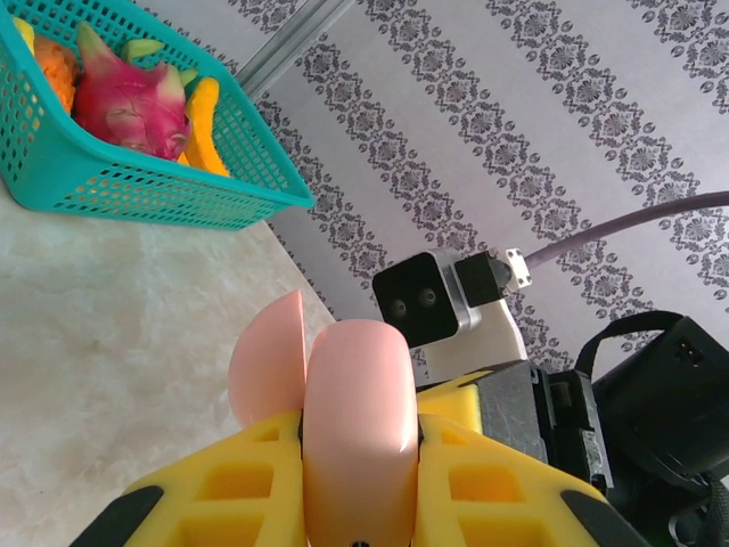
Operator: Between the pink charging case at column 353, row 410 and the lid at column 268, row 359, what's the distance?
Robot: 0.026 meters.
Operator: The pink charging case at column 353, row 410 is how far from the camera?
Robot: 0.071 meters.
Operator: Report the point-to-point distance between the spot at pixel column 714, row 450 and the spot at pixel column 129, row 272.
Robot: 0.415 meters.
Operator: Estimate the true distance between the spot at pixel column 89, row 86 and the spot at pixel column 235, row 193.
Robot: 0.155 meters.
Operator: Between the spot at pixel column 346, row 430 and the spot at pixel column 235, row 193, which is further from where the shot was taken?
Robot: The spot at pixel column 235, row 193.
